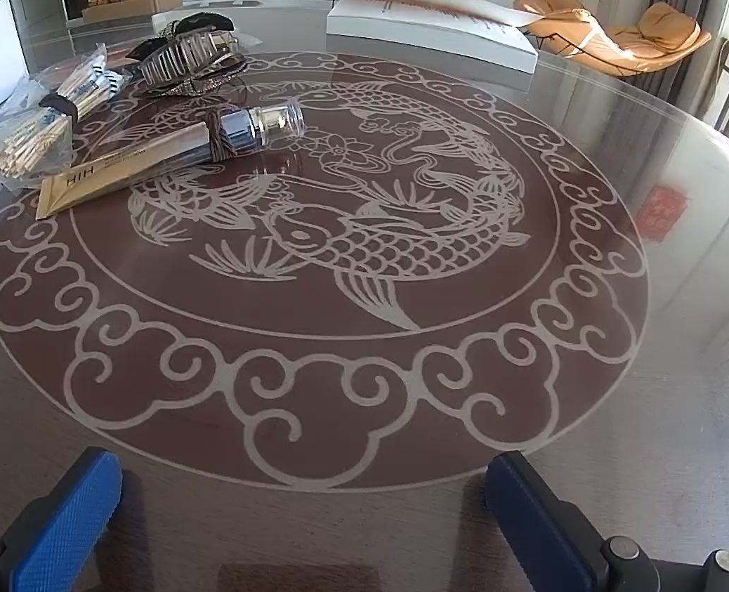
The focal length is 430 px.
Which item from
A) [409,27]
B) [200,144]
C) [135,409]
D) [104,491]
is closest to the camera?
[104,491]

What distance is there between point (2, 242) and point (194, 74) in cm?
15.7

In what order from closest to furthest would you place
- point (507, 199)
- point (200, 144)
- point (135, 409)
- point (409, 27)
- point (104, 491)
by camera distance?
point (104, 491), point (135, 409), point (200, 144), point (507, 199), point (409, 27)

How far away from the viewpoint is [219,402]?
0.119 meters

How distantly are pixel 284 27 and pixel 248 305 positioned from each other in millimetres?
365

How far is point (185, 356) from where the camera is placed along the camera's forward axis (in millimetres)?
127

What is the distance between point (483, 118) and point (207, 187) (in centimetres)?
18.6

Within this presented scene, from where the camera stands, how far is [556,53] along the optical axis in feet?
5.373

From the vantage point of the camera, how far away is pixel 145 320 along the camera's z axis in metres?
0.133

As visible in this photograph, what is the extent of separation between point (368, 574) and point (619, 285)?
163 mm

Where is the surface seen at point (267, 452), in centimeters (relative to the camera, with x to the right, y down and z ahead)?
(-2.6, 4.3, 11.1)

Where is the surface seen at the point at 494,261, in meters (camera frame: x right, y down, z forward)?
(0.054, -0.015, 0.172)

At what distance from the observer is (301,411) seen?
0.120m

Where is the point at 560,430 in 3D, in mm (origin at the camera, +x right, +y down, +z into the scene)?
(66, 42, 126)

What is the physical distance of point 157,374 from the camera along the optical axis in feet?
0.397

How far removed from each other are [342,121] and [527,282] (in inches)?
5.53

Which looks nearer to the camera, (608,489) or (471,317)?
(608,489)

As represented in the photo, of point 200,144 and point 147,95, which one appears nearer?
point 200,144

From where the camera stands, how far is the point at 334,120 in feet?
0.776

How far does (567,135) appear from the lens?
0.274m

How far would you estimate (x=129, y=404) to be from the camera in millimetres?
113

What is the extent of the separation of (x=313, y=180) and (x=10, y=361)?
150mm
